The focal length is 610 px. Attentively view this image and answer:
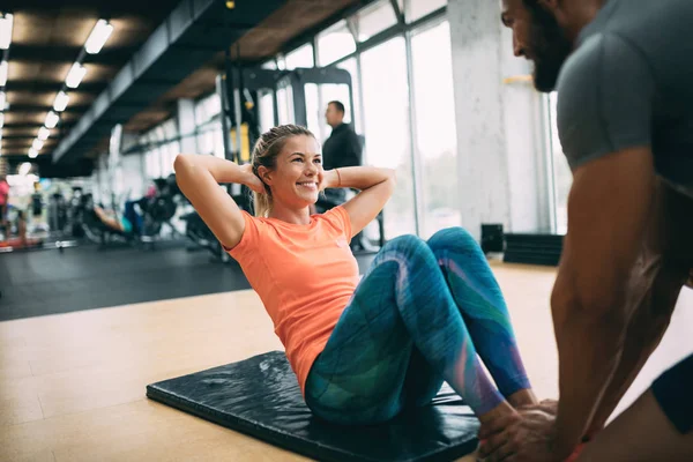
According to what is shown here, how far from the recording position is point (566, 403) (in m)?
0.97

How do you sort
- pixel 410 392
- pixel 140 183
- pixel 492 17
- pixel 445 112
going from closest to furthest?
pixel 410 392 → pixel 492 17 → pixel 445 112 → pixel 140 183

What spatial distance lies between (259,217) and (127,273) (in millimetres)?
5253

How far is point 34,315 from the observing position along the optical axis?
13.5ft

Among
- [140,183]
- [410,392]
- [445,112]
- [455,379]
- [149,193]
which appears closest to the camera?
[455,379]

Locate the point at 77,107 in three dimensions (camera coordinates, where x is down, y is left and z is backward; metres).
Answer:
(-2.88, 6.28, -14.29)

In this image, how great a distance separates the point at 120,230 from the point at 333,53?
5.06 meters

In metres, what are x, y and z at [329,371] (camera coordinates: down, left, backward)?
(0.33, 0.04, -1.45)

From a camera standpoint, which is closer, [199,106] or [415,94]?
[415,94]

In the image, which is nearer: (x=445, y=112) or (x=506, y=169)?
(x=506, y=169)

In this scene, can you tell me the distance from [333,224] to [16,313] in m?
3.38

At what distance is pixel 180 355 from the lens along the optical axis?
2.70m

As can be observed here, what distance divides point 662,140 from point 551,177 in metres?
5.00

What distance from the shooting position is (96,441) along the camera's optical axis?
1.71 metres

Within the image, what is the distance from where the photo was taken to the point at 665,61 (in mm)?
807

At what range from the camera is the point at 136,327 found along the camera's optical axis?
344cm

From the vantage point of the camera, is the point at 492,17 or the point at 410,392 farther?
the point at 492,17

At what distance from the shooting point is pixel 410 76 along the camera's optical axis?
6922 mm

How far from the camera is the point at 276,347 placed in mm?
2717

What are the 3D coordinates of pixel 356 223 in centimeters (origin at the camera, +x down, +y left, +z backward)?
(-2, -3, -188)

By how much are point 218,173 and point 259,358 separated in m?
0.92

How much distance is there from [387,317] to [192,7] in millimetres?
6393

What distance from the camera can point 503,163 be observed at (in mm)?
5520
